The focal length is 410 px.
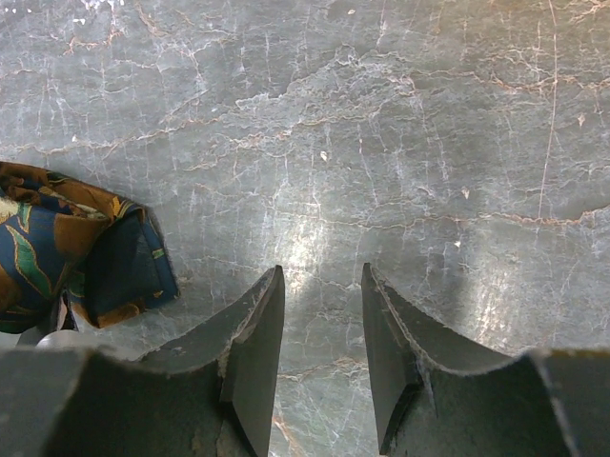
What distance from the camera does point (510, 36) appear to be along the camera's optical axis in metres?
0.18

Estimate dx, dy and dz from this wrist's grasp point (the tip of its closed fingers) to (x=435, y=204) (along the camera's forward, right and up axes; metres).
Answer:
(0.045, 0.056, 0.029)

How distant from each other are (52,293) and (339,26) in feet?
0.66

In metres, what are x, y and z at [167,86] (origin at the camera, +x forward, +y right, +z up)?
(0.246, -0.081, 0.084)

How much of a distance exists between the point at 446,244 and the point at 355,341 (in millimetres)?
67

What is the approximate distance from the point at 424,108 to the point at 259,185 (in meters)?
0.09

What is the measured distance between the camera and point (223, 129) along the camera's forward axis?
23.3cm

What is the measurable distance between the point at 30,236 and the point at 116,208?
0.05 meters

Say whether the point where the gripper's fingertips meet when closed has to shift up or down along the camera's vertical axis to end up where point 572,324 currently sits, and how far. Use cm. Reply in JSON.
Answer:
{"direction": "down", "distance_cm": 2.5}

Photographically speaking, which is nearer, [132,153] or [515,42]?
[515,42]

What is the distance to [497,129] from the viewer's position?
185 mm

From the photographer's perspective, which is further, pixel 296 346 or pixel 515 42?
pixel 296 346

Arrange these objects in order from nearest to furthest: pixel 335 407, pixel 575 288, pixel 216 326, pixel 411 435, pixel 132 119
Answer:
pixel 411 435 < pixel 216 326 < pixel 575 288 < pixel 335 407 < pixel 132 119

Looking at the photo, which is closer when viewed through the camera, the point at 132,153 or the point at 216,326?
the point at 216,326

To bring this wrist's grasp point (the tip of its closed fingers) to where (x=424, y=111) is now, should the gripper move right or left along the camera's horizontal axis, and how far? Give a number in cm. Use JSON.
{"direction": "right", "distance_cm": 5.1}

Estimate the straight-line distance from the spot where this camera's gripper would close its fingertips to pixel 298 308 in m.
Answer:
0.07

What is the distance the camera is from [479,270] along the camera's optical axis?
7.40 inches

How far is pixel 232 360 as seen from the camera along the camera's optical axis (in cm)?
7.2

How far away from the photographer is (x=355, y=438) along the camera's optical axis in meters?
0.21

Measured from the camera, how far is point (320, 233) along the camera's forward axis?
0.21 meters

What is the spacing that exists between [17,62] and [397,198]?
10.73 inches

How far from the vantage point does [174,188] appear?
24.4 centimetres

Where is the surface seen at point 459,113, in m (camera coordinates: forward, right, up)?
(0.191, 0.073, 0.054)

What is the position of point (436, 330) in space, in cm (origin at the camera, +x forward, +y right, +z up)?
(8.7, 2.8, -2.2)

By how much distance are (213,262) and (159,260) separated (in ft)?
0.11

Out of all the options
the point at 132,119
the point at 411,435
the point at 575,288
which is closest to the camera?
the point at 411,435

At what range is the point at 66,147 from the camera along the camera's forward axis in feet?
0.89
